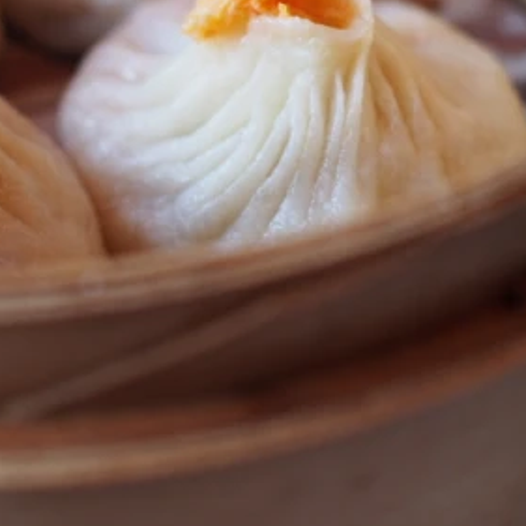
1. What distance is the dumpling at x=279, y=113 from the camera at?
About 26.0 centimetres.
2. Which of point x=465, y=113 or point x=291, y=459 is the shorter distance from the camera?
Point x=291, y=459.
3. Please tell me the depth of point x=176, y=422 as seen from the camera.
About 20.8 centimetres.
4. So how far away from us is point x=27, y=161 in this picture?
About 26.3 centimetres.
